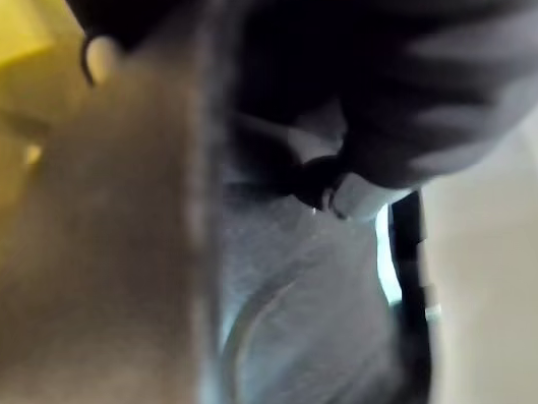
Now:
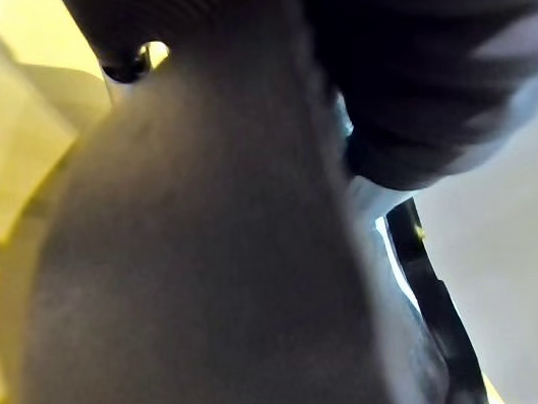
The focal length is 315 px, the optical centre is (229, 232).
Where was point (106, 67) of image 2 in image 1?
on the gripper
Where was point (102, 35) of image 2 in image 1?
on the gripper
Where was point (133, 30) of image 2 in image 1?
on the gripper
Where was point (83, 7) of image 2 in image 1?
on the gripper
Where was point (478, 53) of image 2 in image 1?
on the gripper
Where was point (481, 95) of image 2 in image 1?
on the gripper
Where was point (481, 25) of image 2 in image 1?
on the gripper
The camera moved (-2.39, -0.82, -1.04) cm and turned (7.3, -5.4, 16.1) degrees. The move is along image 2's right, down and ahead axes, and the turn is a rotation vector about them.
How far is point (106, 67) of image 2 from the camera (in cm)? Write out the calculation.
In image 1: it moves with the camera, so can't triangulate
Estimated depth ≈ 7.6 cm
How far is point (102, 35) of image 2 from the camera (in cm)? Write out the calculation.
In image 1: it moves with the camera, so can't triangulate
Estimated depth ≈ 6.3 cm
